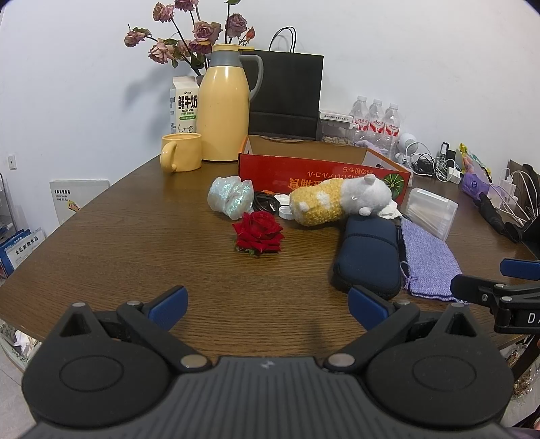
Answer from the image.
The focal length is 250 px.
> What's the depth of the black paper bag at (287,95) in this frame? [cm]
68.4 cm
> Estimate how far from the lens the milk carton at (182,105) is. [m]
0.633 m
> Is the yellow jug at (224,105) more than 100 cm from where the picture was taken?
No
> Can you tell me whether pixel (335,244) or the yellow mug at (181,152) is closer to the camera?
Pixel (335,244)
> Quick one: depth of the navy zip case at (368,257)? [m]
0.243 m
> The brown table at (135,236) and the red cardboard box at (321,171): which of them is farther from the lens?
The red cardboard box
